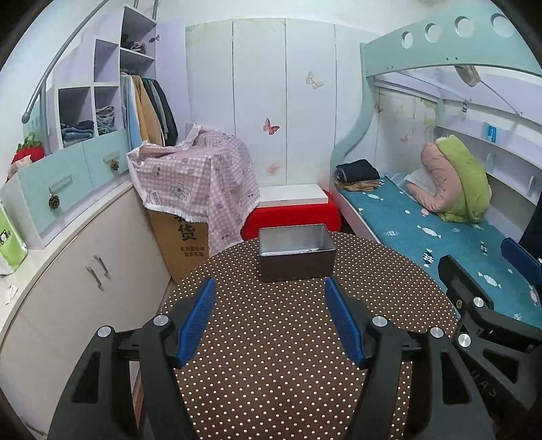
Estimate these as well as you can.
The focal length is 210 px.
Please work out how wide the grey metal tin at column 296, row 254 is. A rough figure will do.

~144 mm

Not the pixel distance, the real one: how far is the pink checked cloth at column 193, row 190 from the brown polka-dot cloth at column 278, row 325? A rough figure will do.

~790 mm

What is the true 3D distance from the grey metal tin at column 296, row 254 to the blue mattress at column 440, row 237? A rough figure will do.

~1115 mm

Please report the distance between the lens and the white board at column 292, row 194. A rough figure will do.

~1588 mm

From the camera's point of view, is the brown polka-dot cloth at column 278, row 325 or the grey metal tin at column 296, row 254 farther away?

The grey metal tin

